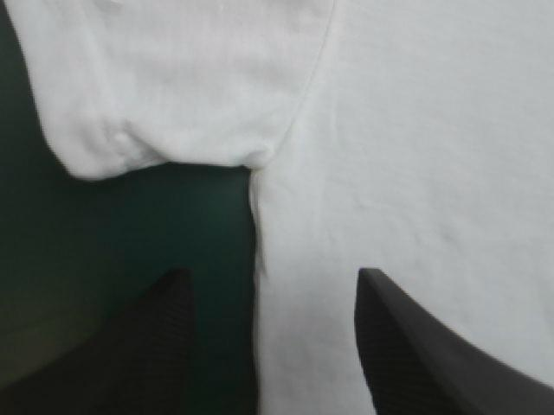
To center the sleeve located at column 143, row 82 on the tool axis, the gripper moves 4.2 cm left and 5.5 cm up.
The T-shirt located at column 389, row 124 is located 7.2 cm from the end effector's fingertips.
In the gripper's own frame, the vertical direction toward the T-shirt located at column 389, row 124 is up.
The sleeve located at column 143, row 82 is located 7.8 cm from the end effector's fingertips.
